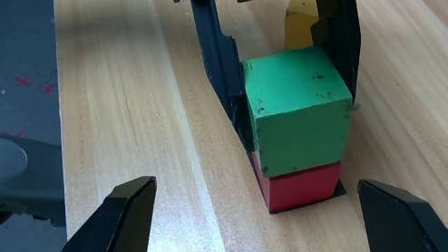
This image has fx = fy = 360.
the green block @ (299, 96) width:
4.0 centimeters
the yellow block @ (301, 14) or the red block @ (309, 186) farther away:
the yellow block
est. distance the green block @ (299, 96) to the yellow block @ (301, 14):
12.9 centimeters
